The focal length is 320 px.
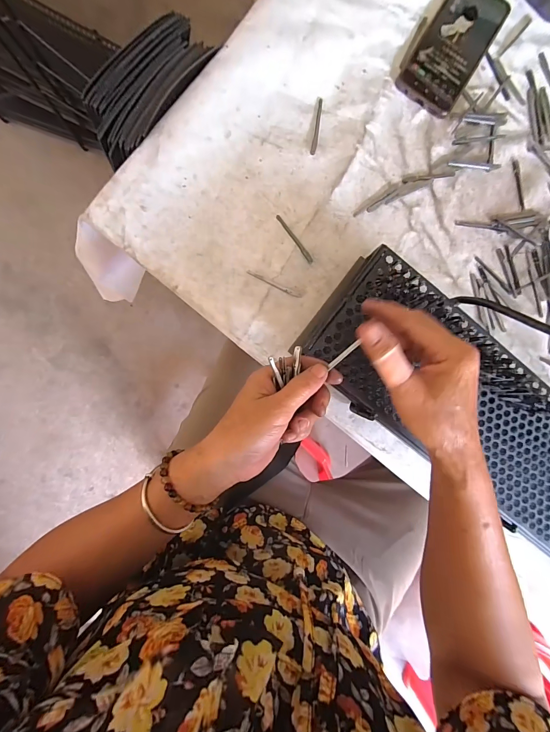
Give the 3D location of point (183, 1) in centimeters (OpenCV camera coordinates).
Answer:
(-27.1, -107.9, 93.8)

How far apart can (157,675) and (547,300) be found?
53.8 cm

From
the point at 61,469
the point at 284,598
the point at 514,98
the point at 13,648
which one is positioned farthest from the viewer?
the point at 61,469

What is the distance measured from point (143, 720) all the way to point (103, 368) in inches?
36.52

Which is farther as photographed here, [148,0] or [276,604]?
[148,0]

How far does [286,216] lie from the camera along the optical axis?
1.219 ft

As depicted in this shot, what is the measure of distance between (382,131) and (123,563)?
1.745ft

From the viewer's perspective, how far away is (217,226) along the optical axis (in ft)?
1.202

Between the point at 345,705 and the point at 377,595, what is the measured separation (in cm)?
24.2

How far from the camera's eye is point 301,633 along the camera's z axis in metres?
0.241

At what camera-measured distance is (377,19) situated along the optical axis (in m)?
0.381

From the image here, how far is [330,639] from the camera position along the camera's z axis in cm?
24.7

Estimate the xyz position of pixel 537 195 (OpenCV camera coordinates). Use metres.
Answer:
(0.341, -0.222, 0.412)

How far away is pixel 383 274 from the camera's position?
0.324 meters

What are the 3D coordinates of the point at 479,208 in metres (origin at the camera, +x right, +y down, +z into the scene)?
(0.260, -0.202, 0.405)

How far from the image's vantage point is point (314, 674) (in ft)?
0.715

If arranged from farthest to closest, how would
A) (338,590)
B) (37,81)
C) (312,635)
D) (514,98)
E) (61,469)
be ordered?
(61,469)
(37,81)
(514,98)
(338,590)
(312,635)

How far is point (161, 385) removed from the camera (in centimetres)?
95.2

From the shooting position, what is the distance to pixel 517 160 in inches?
16.05

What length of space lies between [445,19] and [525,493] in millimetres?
568

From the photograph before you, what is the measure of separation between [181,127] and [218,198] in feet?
0.274

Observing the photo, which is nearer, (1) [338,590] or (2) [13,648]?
(2) [13,648]
